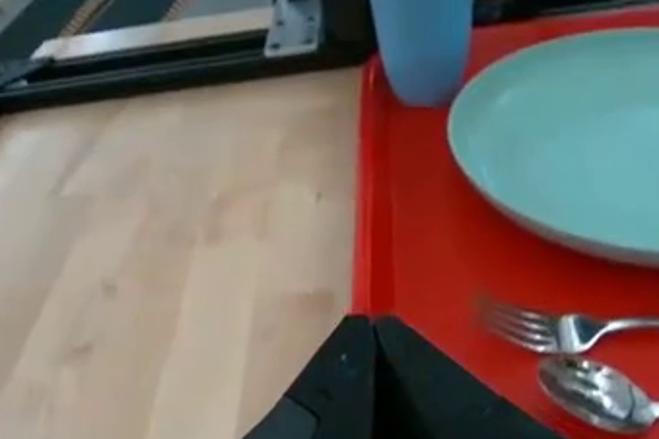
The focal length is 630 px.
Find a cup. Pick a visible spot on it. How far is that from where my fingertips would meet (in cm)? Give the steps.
Where the fingertips would meet: at (369, 355), depth ≈ 11.0 cm
Cup: at (415, 51), depth ≈ 46.8 cm
Ahead = object depth - fingertip depth = 46.8 - 11.0 = 35.8 cm
Right of the fingertips ≈ 6.7 cm
Down from the fingertips ≈ -16.3 cm
Total distance = √(ahead² + right² + down²) = √(35.8² + 6.7² + (-16.3)²) = 39.9 cm
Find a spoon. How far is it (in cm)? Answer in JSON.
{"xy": [584, 383], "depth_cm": 27.5}
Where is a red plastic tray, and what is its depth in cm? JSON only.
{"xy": [446, 251], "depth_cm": 37.6}
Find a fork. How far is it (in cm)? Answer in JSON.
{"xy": [553, 335], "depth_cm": 31.5}
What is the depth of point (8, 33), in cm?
343.2
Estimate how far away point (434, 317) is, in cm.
33.9
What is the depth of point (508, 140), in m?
0.428
